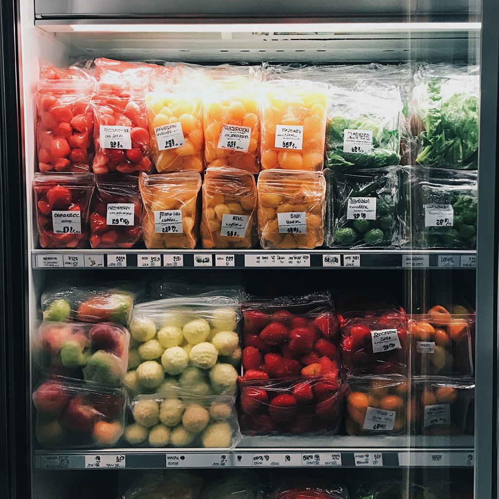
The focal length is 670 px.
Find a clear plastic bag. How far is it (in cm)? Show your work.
Location: (182, 421)
Endpoints: (127, 420), (236, 421)
Apparent span = √((236 - 127)² + (421 - 420)²) = 109 px
Real span ≈ 24.0 cm
Depth = focal length × real span / apparent span = 670 × 24.0 / 109 = 147.5 cm
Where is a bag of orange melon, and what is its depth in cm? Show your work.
Location: (294, 124)
Endpoints: (291, 168), (296, 80)
Apparent span = √((296 - 291)² + (168 - 80)²) = 88 px
Real span ≈ 19.4 cm
Depth = focal length × real span / apparent span = 670 × 19.4 / 88 = 147.7 cm
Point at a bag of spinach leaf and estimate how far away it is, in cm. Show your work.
Location: (446, 115)
Endpoints: (444, 64), (450, 167)
Apparent span = √((450 - 444)² + (167 - 64)²) = 103 px
Real span ≈ 21.8 cm
Depth = focal length × real span / apparent span = 670 × 21.8 / 103 = 141.8 cm
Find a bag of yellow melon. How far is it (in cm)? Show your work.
Location: (170, 209)
Endpoints: (170, 173), (170, 247)
Apparent span = 247 - 173 = 74 px
Real span ≈ 16.3 cm
Depth = focal length × real span / apparent span = 670 × 16.3 / 74 = 147.6 cm
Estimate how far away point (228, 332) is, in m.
1.51
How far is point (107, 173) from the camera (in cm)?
149.4
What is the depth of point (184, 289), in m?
1.61
